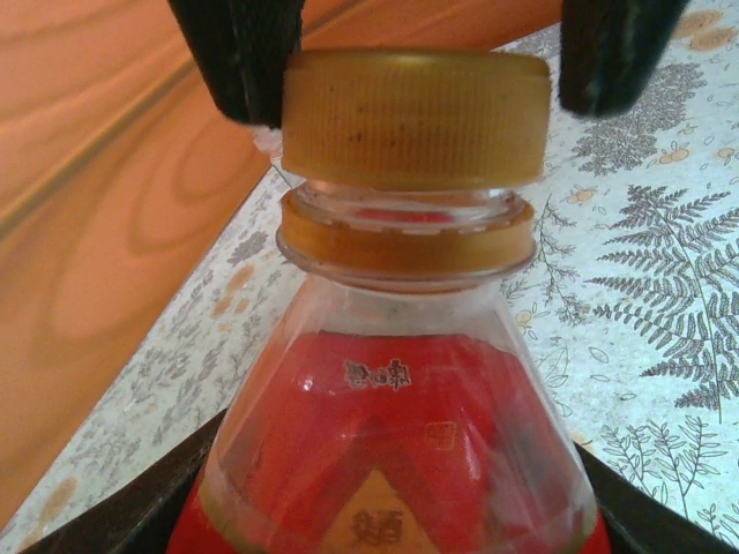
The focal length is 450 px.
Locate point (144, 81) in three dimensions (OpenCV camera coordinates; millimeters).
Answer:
(-312, -269, 617)

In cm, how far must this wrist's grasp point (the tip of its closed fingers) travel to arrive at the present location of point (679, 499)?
14.7

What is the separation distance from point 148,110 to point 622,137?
0.59 m

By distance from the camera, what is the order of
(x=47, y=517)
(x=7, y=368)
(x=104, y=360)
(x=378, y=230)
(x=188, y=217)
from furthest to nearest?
(x=188, y=217)
(x=104, y=360)
(x=7, y=368)
(x=47, y=517)
(x=378, y=230)

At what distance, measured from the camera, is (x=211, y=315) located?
1.583 ft

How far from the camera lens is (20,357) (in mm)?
478

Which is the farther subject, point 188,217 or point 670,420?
point 188,217

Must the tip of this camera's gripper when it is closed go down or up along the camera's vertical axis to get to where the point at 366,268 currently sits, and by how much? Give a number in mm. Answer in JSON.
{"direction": "up", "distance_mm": 34}

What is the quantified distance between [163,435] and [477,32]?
1.957 feet

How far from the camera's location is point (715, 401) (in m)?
0.18

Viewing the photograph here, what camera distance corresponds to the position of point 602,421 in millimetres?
203

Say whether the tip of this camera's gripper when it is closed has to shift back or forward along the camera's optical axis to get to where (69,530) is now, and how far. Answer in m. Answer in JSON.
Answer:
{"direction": "back", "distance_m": 0.043}

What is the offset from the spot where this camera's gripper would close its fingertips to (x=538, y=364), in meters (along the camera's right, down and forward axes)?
(0.088, 0.014, 0.144)

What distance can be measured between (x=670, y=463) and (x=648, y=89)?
29.5 cm

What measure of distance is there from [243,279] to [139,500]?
0.46 m

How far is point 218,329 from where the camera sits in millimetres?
453

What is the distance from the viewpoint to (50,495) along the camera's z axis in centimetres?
41.1

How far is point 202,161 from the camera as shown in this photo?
2.240 ft

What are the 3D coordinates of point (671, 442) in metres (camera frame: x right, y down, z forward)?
(0.124, 0.069, 0.183)

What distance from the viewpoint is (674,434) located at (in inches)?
7.27

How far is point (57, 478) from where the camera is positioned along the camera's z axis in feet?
1.40

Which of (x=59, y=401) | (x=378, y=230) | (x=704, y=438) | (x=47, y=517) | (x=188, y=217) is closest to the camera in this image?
(x=378, y=230)

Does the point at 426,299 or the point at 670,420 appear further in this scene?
the point at 670,420

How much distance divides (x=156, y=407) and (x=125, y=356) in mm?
184

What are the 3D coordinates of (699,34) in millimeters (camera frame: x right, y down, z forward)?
(265, -195, 360)

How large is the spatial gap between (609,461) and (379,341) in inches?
6.46

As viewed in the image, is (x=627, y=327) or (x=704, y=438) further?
(x=627, y=327)
